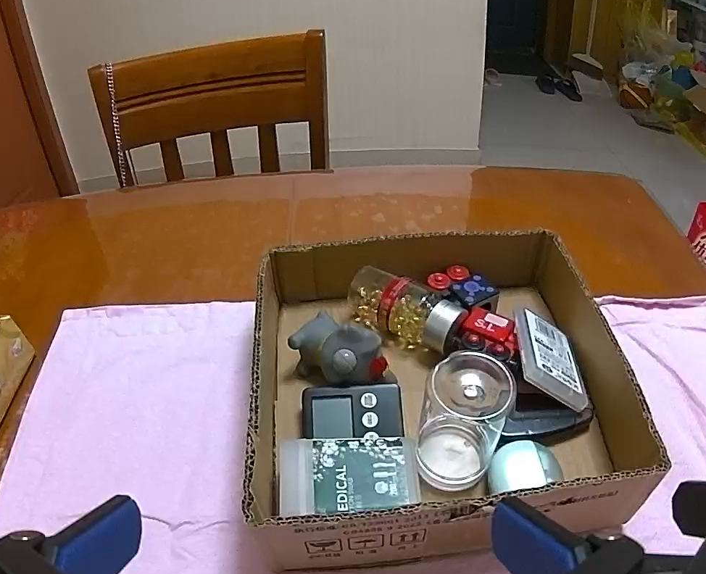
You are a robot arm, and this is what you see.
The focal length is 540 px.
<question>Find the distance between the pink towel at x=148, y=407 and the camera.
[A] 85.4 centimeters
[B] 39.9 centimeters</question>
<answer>[B] 39.9 centimeters</answer>
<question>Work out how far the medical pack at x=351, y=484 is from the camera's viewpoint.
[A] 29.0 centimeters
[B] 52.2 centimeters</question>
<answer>[A] 29.0 centimeters</answer>
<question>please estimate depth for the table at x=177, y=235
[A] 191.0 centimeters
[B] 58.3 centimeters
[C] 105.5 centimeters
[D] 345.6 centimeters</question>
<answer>[B] 58.3 centimeters</answer>
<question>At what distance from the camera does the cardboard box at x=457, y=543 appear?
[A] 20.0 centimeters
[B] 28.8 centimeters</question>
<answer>[B] 28.8 centimeters</answer>
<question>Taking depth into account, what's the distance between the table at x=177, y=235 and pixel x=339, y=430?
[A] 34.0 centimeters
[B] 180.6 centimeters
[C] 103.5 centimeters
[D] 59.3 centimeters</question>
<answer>[A] 34.0 centimeters</answer>
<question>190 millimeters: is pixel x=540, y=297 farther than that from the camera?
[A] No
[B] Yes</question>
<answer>[B] Yes</answer>
